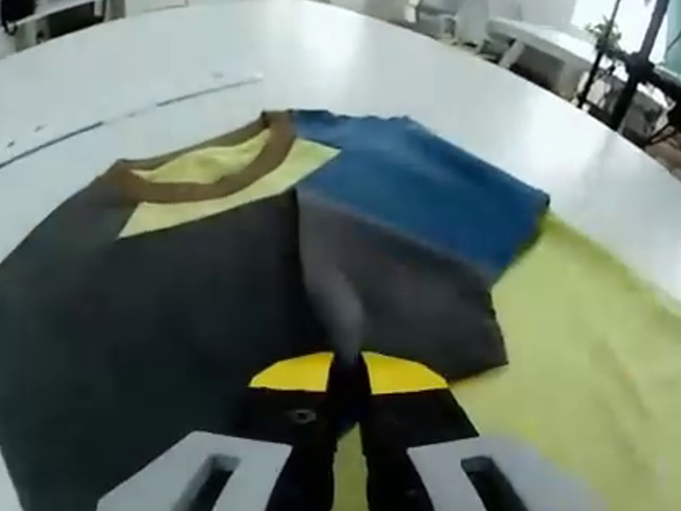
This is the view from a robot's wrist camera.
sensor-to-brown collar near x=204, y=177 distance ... 7.8 in.
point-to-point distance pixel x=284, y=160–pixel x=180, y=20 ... 23.7 in.
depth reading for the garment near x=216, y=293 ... 5.7 in.
